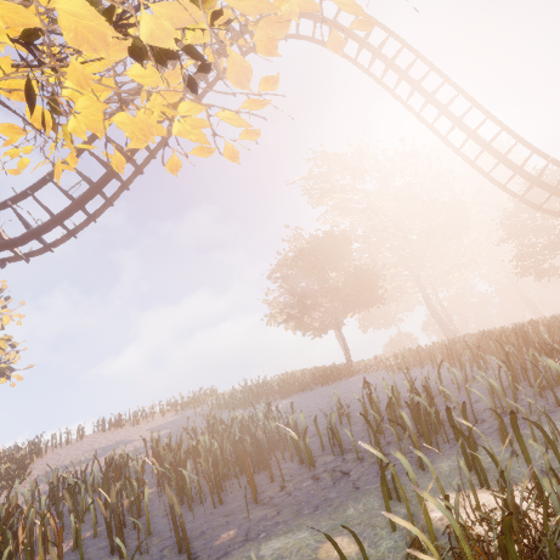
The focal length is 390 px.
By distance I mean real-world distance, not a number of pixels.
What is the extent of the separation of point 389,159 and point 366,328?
142 ft

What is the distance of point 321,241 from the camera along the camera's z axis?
35.2m

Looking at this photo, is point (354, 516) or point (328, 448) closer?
point (354, 516)

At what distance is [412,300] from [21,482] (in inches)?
2574

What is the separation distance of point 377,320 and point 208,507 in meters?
67.8

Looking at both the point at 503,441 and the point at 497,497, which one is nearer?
the point at 497,497

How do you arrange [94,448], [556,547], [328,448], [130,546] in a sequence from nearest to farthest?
[556,547], [130,546], [328,448], [94,448]

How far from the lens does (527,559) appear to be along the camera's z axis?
341 cm

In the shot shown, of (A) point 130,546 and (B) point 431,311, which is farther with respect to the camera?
(B) point 431,311

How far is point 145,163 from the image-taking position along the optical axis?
675 inches

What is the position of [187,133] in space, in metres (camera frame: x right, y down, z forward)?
(-1.33, -2.21, 5.80)

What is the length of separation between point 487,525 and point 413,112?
61.3 ft

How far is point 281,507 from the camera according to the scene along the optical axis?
6.85 meters

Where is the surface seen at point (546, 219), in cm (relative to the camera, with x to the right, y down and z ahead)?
(2046, -469, 2730)

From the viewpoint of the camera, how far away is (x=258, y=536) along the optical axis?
6079mm

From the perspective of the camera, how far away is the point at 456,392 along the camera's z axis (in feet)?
34.3

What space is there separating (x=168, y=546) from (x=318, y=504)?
259cm

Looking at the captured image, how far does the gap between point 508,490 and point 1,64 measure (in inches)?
251

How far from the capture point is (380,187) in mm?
41294

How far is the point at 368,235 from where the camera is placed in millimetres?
37666

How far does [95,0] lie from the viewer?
411 cm

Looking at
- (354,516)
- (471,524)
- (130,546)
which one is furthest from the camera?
(130,546)

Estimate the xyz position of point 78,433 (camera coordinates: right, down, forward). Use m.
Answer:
(-14.22, 10.83, 31.02)
